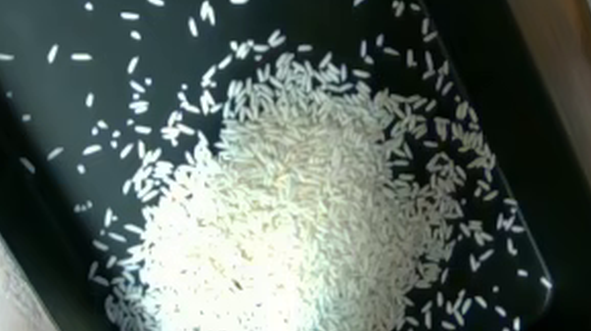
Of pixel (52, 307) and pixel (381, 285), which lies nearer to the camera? pixel (52, 307)
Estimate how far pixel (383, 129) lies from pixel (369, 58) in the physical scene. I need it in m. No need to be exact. 0.03 meters
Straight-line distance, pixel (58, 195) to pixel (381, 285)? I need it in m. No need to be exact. 0.13 meters
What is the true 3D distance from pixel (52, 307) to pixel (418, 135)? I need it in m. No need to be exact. 0.15 meters
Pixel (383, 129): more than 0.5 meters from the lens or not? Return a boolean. false
